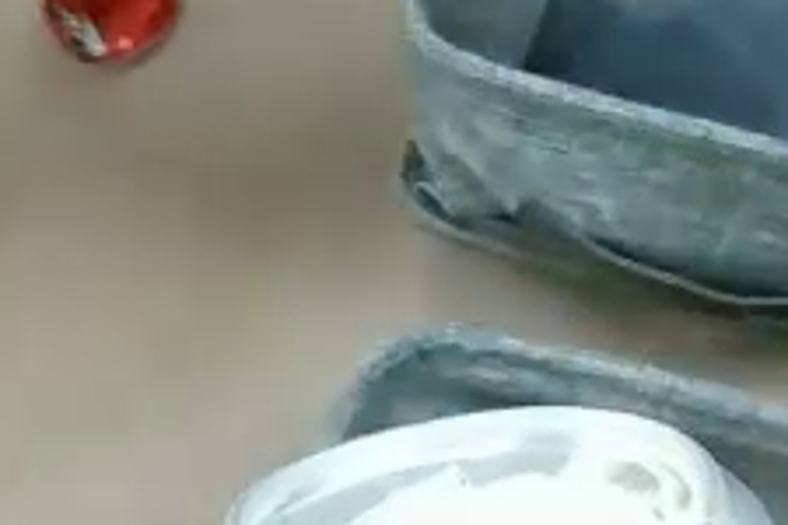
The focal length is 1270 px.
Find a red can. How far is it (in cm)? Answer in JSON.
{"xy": [113, 8], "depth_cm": 50.4}
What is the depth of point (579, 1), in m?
0.47
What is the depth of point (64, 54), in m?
0.53
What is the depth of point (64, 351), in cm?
47.0
